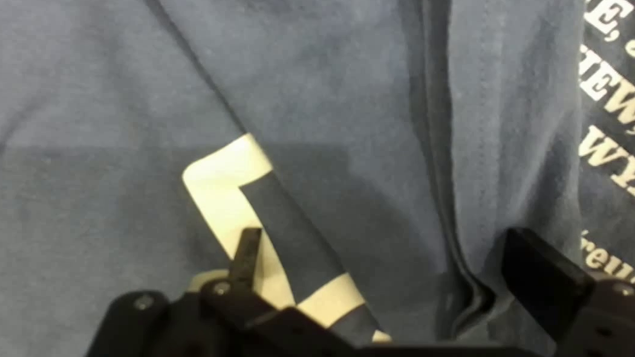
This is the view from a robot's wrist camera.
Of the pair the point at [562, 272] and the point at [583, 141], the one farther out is the point at [583, 141].
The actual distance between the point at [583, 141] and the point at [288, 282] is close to 11.1 cm.
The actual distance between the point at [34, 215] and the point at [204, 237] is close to 6.0 cm.
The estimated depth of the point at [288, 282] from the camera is 16.0 cm.
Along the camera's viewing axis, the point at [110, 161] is 14.8 cm out.
